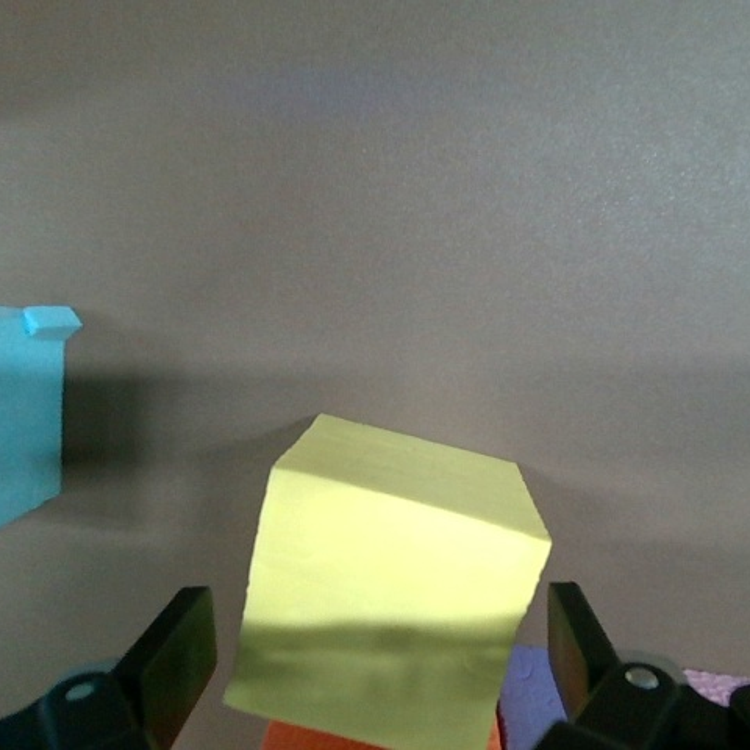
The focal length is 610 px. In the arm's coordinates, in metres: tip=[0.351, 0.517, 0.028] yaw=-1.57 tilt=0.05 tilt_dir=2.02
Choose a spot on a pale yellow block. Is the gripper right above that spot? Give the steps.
Pale yellow block: at (388, 588)
Where the gripper would land: (382, 597)
Offset right in the picture ≈ 0.005 m
Offset up in the picture ≈ 0.019 m
Picture right, in the arm's axes = (cos(yaw), sin(yaw)) = (cos(-1.57), sin(-1.57)) = (0.001, -1.000)
Picture up, in the arm's axes = (-sin(yaw), cos(yaw)) = (1.000, 0.001)
Move = offset right × picture right + offset up × picture up = 0.005 × (0.001, -1.000) + 0.019 × (1.000, 0.001) = (0.019, -0.005) m
Goal = tip + move = (0.351, 0.517) + (0.019, -0.005) = (0.370, 0.512) m
Distance to move = √(0.019² + (-0.005)²) = 0.01965 m
Lined up (within 0.02 m)? 0.01965 < 0.02, so yes
